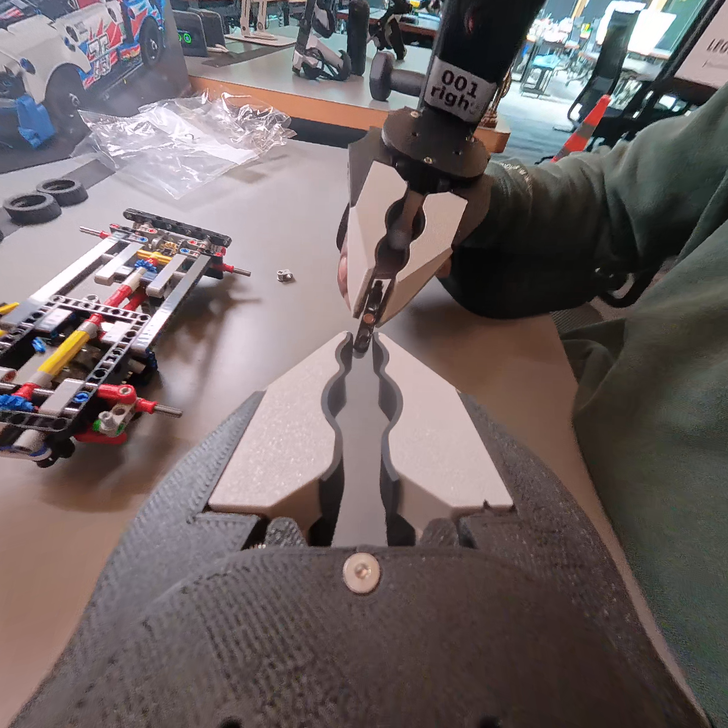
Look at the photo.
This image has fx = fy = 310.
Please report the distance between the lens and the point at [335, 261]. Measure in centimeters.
34.5 centimeters
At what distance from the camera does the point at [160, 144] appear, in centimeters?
41.5 centimeters
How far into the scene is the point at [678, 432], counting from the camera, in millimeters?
184 millimeters
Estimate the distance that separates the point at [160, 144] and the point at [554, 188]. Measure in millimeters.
494 millimeters
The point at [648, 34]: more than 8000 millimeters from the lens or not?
no
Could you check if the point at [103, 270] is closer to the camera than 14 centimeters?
no
